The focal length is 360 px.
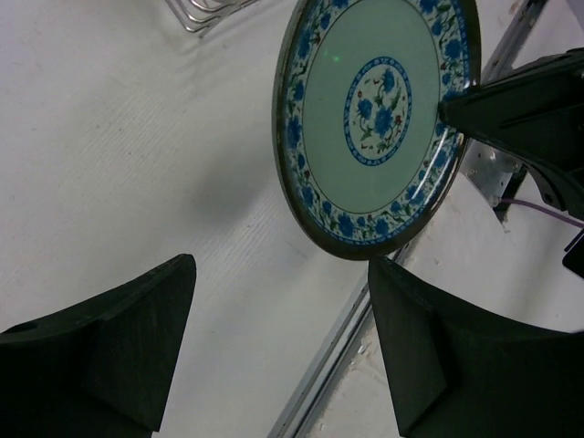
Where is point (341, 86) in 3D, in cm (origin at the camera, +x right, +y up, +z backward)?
(2.2, 6.4, -16.4)

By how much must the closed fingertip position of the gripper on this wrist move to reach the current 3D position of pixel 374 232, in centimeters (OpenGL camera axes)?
(5.1, 1.2, -5.0)

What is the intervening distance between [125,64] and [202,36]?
75 millimetres

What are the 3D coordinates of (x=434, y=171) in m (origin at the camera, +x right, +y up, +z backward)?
(0.087, 0.033, -0.220)

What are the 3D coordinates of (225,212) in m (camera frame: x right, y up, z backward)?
(-0.065, 0.011, -0.337)

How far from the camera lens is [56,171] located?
0.903 feet

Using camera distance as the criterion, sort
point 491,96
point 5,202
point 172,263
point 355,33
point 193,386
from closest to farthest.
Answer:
point 172,263, point 355,33, point 491,96, point 5,202, point 193,386

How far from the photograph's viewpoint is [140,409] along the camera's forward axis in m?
0.10

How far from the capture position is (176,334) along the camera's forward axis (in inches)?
5.05

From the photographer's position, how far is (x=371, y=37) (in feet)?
0.54

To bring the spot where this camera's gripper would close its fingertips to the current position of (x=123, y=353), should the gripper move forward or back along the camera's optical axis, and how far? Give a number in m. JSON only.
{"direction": "back", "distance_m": 0.061}

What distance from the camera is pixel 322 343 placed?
0.38 m

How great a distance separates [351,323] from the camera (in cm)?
40.0

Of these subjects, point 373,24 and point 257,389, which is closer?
point 373,24

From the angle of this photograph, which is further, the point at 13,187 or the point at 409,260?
the point at 409,260

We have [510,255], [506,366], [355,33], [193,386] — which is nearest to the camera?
[506,366]

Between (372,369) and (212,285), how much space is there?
8.42 inches

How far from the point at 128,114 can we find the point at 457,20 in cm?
25.4

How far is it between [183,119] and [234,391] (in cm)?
25.8

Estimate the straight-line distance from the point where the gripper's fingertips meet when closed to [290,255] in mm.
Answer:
218

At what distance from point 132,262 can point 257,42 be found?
0.24 metres

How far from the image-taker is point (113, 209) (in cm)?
29.3

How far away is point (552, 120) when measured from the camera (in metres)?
0.20

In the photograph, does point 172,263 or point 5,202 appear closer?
point 172,263

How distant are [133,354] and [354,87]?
14.4cm

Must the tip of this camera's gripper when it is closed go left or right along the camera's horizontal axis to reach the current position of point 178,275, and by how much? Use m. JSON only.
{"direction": "left", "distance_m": 0.037}

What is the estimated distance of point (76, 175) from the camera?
0.922ft
